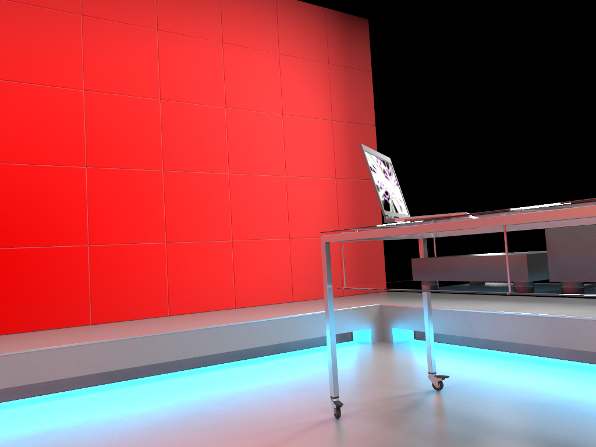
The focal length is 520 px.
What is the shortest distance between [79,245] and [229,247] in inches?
40.5

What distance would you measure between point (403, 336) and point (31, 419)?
7.33 feet

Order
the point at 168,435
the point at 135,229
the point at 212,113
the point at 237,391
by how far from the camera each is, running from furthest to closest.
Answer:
1. the point at 212,113
2. the point at 135,229
3. the point at 237,391
4. the point at 168,435

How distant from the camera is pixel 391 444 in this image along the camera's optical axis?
5.28 feet

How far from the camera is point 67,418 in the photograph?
2.10 metres

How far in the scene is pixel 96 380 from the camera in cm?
266

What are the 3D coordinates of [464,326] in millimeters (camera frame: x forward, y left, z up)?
(2908, -940, -582)

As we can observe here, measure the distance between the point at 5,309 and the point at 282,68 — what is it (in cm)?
264

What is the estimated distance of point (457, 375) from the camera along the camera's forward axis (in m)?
2.44

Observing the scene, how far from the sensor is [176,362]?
2893 millimetres

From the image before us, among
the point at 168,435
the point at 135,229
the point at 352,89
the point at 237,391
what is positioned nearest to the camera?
the point at 168,435

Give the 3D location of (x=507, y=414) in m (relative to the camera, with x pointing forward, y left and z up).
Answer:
(1.84, -0.75, -0.68)

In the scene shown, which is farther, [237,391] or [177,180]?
[177,180]

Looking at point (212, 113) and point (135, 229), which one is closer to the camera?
point (135, 229)

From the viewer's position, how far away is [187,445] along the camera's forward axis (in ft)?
5.60

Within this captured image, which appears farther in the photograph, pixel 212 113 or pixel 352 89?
pixel 352 89

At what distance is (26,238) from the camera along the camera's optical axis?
3073mm

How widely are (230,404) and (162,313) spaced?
146cm

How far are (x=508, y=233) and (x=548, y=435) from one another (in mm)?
2154

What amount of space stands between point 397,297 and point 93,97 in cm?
256

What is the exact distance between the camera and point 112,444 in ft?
5.77

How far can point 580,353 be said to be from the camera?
2.57m

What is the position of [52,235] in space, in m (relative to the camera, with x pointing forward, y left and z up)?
(3.15, 1.50, -0.07)
